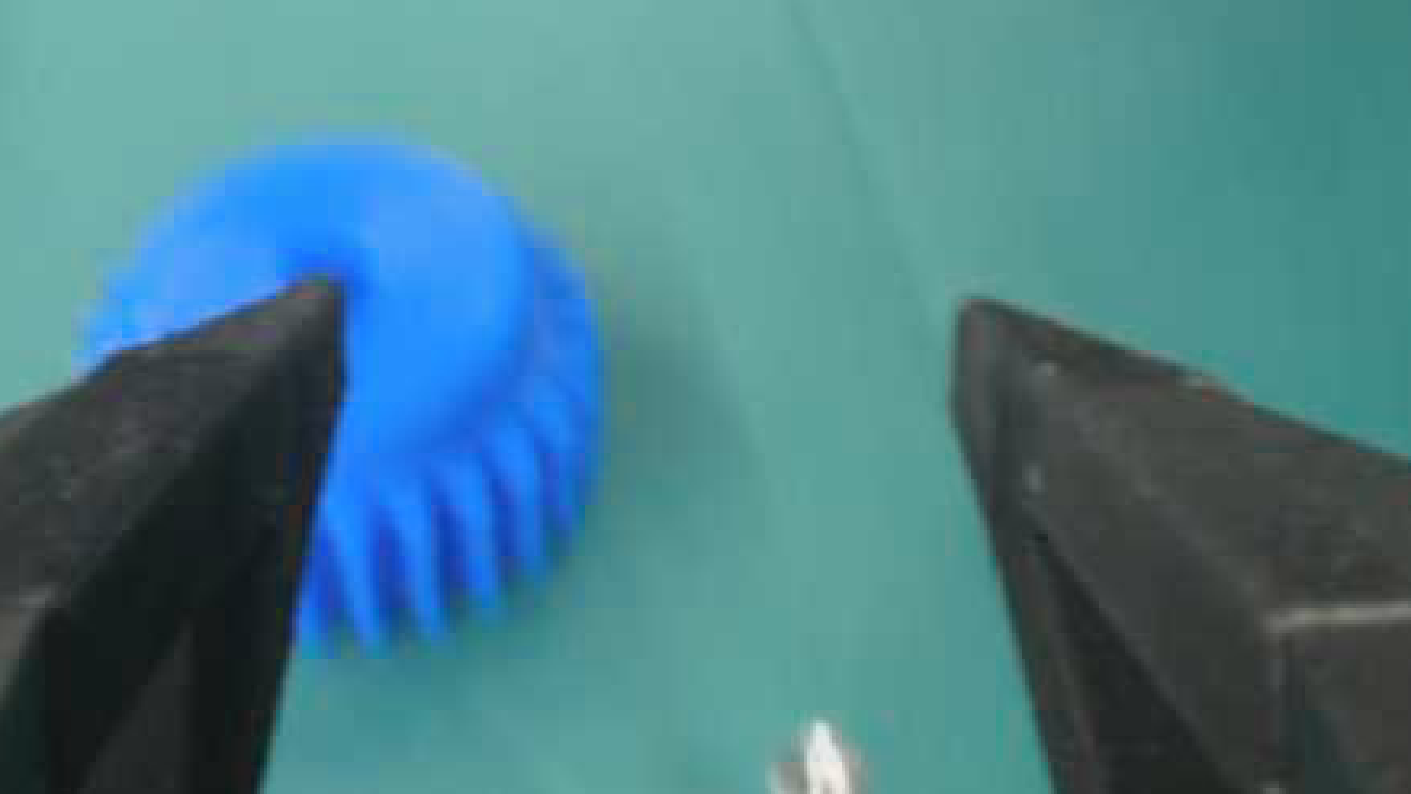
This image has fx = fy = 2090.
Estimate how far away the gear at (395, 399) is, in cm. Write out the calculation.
Real size ~ 8.1 cm
Edge pixels: (213, 175), (539, 576)
Apparent size = sqrt((539 - 213)**2 + (576 - 175)**2) = 517 px
Distance from the camera = focal length * real size / apparent size = 2090 * 8.1 / 517 = 32.7 cm
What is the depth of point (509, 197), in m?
0.382
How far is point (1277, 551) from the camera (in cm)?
10.4
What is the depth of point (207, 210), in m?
0.321
